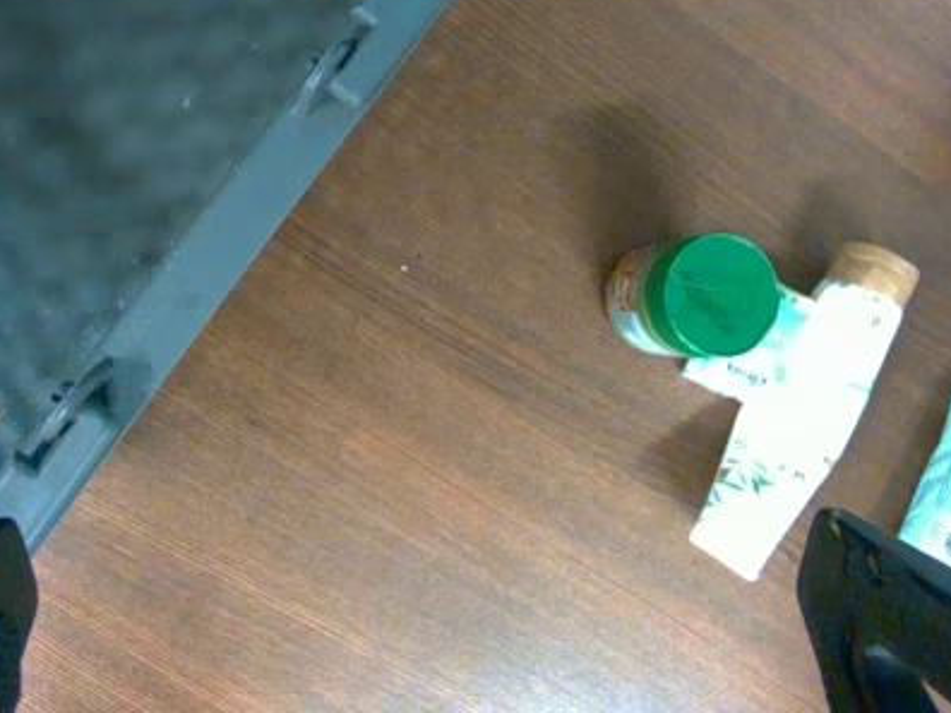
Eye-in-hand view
[INFO] end effector to the jar at pixel x=695, y=294 axial: 29 cm
[INFO] the jar at pixel x=695, y=294 lateral position vs fingertips: right 14 cm
